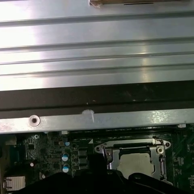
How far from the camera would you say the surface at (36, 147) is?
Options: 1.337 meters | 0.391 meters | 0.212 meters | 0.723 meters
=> 0.212 meters
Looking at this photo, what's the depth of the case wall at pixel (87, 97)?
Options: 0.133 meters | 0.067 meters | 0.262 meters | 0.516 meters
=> 0.067 meters
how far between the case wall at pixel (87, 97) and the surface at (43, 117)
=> 0.021 meters.
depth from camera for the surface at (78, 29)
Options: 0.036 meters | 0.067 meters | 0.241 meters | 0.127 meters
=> 0.241 meters
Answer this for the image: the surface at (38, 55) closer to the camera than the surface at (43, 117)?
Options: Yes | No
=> No
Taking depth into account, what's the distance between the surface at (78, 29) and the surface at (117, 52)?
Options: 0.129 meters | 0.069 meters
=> 0.069 meters
